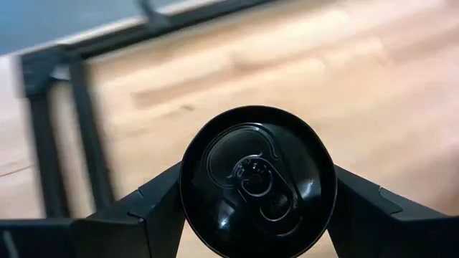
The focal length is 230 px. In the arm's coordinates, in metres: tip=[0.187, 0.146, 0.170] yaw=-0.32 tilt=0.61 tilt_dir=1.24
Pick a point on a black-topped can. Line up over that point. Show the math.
Black-topped can: at (257, 180)
Going straight down, the gripper lands at: (252, 171)
Offset right in the image ≈ -0.001 m
Offset up in the image ≈ -0.006 m
Image right, in the arm's axes = (cos(yaw), sin(yaw)) = (cos(-0.32), sin(-0.32)) = (0.949, -0.315)
Image up, in the arm's axes = (-sin(yaw), cos(yaw)) = (0.315, 0.949)
Move = offset right × image right + offset up × image up = -0.001 × (0.949, -0.315) + (-0.006) × (0.315, 0.949) = (-0.003, -0.005) m
Target = tip + move = (0.187, 0.146) + (-0.003, -0.005) = (0.184, 0.141) m
Length of the move = √((-0.003)² + (-0.005)²) = 0.006 m
Lined up before the move (within 0.02 m)? 0.006 < 0.02, so yes
